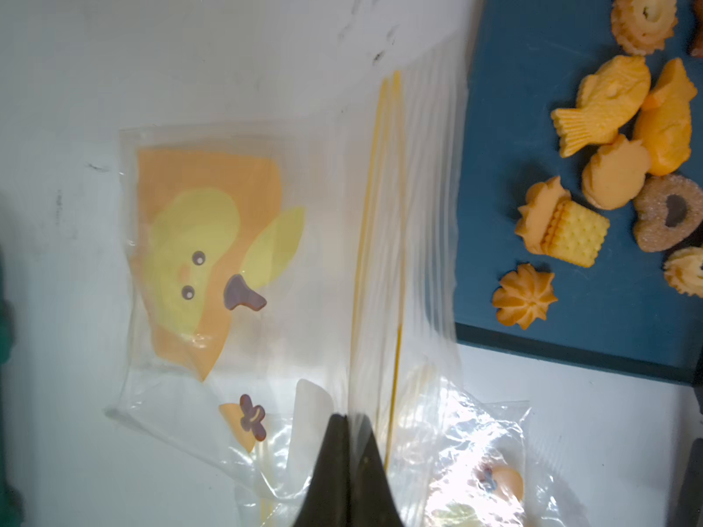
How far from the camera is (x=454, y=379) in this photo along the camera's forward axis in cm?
21.7

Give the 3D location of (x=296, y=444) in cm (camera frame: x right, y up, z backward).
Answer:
(-3.8, -11.8, -20.6)

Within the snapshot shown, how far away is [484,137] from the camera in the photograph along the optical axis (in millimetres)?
188

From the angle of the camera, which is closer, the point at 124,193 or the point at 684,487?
the point at 124,193

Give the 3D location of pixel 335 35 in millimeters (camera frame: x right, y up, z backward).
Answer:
(-10, 127, -174)

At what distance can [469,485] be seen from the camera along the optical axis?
230mm

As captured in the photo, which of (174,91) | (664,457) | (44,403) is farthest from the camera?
(664,457)

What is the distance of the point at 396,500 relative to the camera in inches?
8.83

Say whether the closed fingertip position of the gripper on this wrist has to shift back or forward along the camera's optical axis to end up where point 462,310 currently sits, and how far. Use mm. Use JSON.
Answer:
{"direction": "forward", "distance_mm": 111}

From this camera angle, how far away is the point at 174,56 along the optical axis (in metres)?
0.17

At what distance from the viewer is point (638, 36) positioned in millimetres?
179

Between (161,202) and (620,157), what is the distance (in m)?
0.28

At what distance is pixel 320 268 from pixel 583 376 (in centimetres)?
21.5

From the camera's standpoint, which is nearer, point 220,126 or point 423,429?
point 220,126

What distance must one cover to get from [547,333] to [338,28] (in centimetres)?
23.4

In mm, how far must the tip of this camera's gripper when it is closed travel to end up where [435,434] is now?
157

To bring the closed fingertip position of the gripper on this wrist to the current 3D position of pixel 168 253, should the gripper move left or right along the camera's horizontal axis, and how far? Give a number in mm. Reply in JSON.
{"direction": "left", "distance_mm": 112}

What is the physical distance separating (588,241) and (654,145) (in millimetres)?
67

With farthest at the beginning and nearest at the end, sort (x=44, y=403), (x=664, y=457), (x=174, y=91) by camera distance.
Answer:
1. (x=664, y=457)
2. (x=44, y=403)
3. (x=174, y=91)

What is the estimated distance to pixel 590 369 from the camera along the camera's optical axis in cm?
22.6

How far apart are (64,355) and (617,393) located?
401 millimetres

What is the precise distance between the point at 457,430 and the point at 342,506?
0.19m

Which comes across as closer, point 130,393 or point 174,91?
point 174,91

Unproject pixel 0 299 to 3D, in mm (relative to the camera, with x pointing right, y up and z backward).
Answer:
(-219, -21, -182)

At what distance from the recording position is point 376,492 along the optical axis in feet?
0.21

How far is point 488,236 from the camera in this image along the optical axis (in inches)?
7.83

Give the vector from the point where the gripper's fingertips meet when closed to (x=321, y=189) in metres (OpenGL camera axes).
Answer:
(-0.018, 0.094, -0.089)
